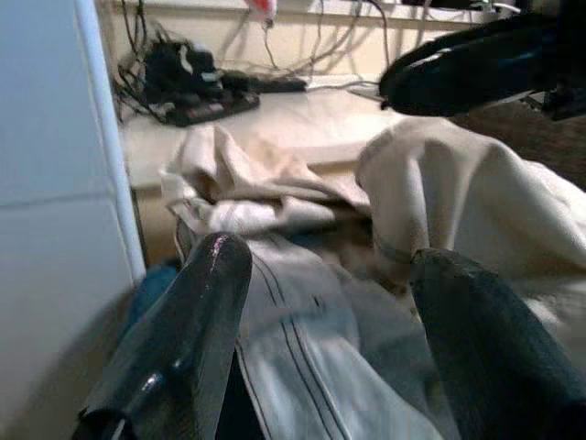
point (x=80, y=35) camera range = 8.6 in
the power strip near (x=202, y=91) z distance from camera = 34.7 in
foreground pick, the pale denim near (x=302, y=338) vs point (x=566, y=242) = The pale denim near (x=302, y=338)
